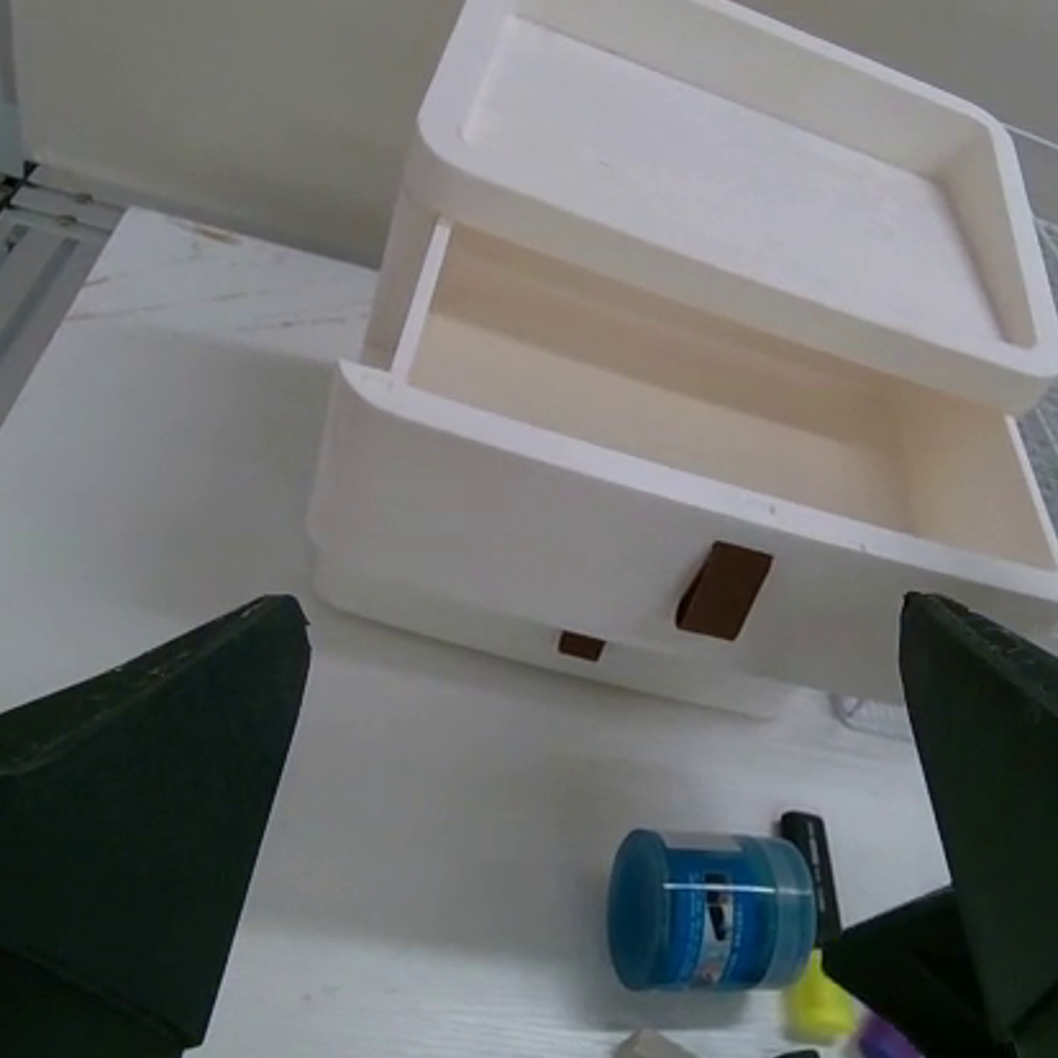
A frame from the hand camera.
(1) Ignoring how they appear in the image, which is bigger: the top brown handle or the blue container located at 710,908?
Solution: the blue container
(2) To place the top brown handle at the horizontal centre of the image, should we move it left or right?
Solution: left
(3) To put the blue container located at 710,908 at the top brown handle, which way in the frame must it move? Answer with up or down.
Solution: up
(4) Which horizontal direction should the blue container located at 710,908 be moved so that it is in the centre of the image, not off to one side?
Solution: left
